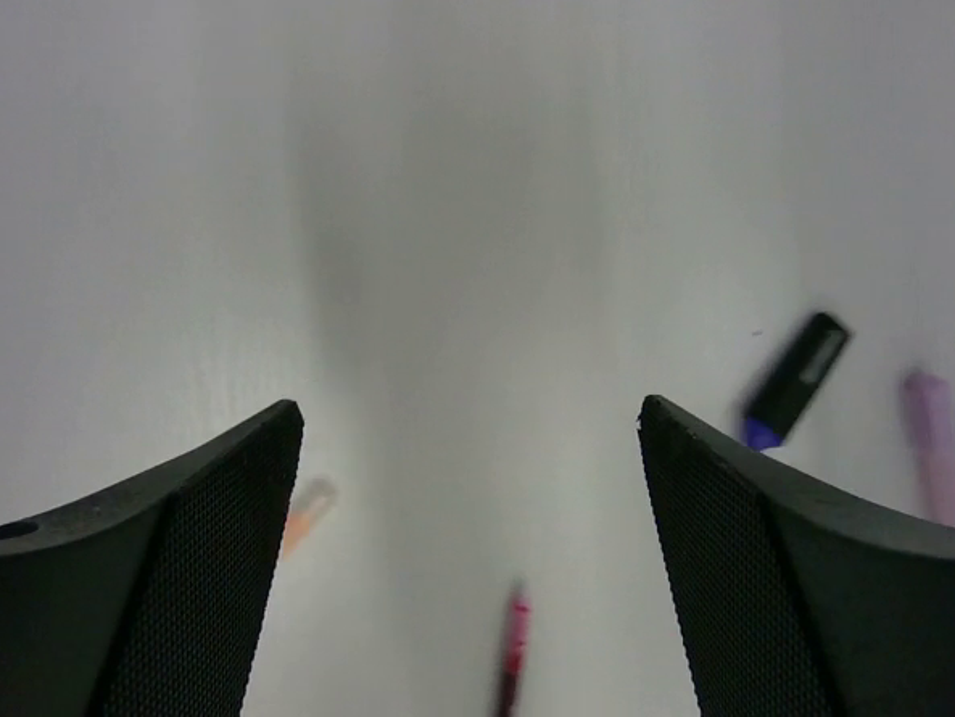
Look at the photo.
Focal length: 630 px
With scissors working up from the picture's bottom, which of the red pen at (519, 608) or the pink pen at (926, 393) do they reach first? the red pen
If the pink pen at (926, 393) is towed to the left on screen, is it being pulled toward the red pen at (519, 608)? yes
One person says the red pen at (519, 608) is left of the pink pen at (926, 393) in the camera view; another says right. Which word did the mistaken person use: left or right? right
